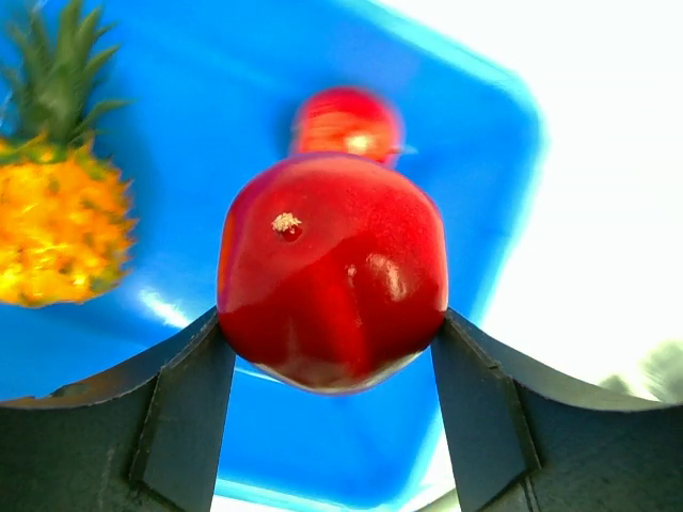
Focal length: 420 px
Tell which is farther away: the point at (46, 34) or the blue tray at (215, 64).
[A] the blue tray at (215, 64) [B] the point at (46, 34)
A
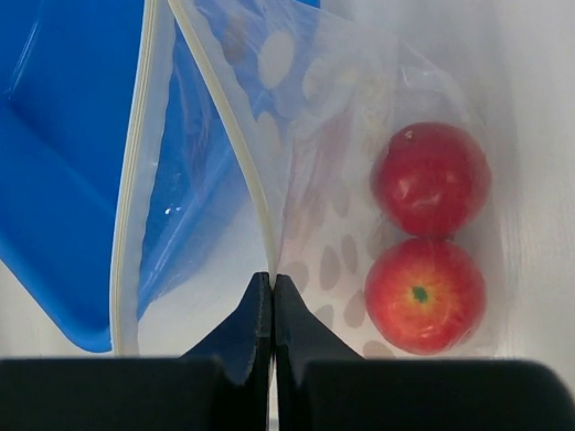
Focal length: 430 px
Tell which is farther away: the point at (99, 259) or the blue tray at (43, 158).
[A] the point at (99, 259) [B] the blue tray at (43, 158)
B
